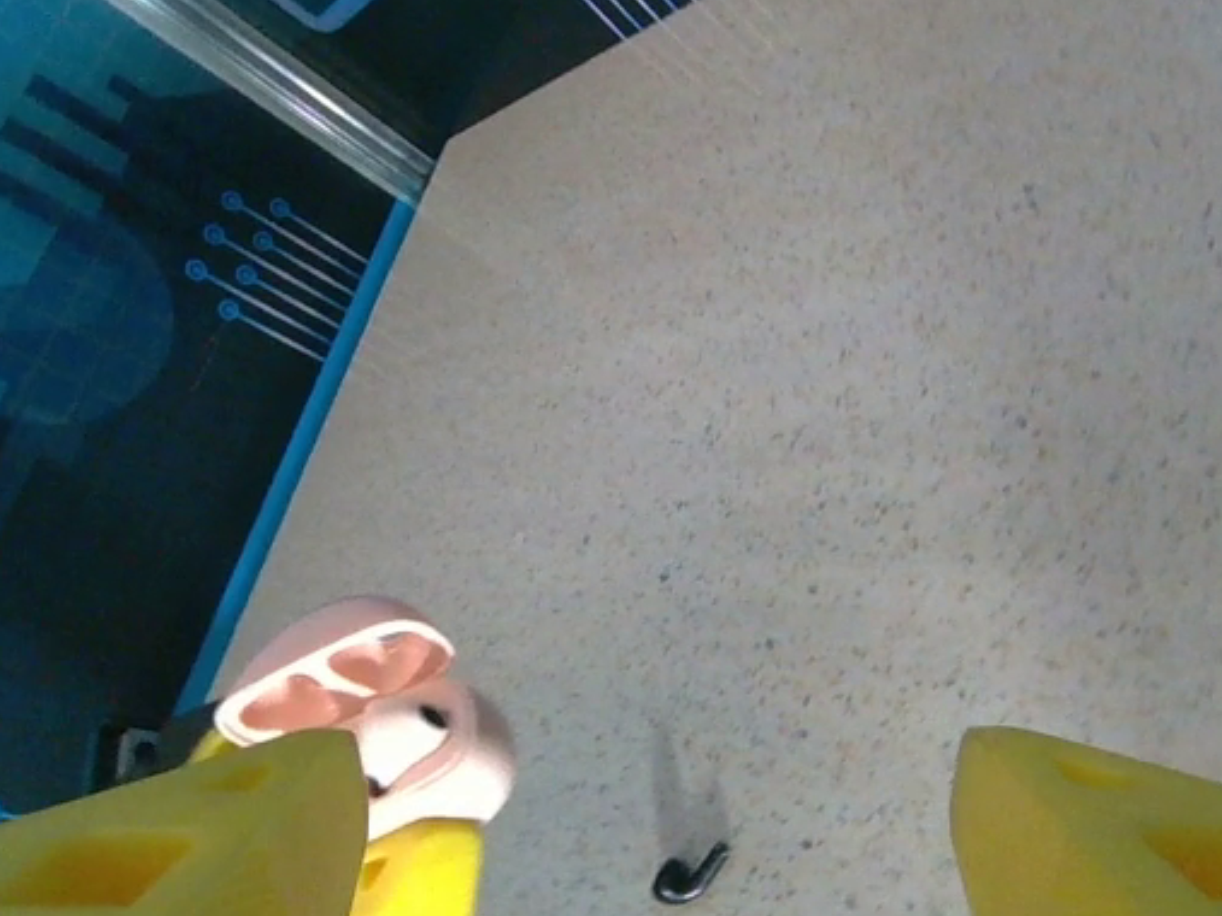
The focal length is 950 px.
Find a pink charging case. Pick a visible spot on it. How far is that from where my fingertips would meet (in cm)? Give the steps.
Where the fingertips would meet: at (656, 775), depth ≈ 9.3 cm
Pink charging case: at (362, 666), depth ≈ 17.5 cm
Forward = object depth − fingertip depth = 17.5 − 9.3 = 8.2 cm
Right of the fingertips ≈ -5.3 cm
Down from the fingertips ≈ 1.0 cm
Total distance = √(forward² + right² + down²) = √(8.2² + (-5.3)² + 1.0²) = 9.8 cm
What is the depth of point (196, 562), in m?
0.799
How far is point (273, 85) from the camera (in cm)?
86.2
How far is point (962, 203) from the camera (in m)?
0.396
